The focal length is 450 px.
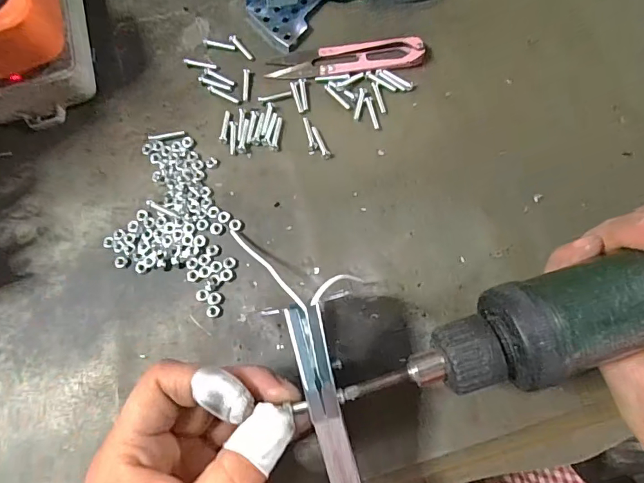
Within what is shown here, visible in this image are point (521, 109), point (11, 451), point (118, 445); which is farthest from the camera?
point (521, 109)

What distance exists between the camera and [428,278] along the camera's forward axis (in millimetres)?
255

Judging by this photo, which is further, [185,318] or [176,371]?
[185,318]

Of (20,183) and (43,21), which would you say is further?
(20,183)

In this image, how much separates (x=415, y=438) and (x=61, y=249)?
231 millimetres

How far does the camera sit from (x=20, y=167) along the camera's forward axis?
0.290m

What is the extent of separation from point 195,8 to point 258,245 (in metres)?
0.185

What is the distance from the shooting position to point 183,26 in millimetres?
317

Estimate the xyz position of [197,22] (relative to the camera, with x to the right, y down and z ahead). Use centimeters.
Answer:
(-8.8, -15.4, 31.8)

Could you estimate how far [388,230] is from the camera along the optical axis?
26.5 centimetres

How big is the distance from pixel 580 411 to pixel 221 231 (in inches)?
8.62

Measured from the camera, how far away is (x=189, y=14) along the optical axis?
0.320 meters

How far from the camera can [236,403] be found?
171 mm

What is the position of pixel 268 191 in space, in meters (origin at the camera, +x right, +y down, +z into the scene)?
(-0.032, -0.030, 0.276)

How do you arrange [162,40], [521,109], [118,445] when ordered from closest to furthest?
[118,445]
[521,109]
[162,40]

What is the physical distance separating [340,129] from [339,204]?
52mm

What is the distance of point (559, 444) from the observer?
24.5 centimetres

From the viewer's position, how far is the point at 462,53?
0.301 meters

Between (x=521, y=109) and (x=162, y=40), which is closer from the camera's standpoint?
(x=521, y=109)

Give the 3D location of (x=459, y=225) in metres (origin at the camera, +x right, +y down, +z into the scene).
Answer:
(0.081, -0.010, 0.265)

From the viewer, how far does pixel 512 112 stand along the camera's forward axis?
0.284 metres

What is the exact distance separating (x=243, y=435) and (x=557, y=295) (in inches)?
5.11

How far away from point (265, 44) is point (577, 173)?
218mm
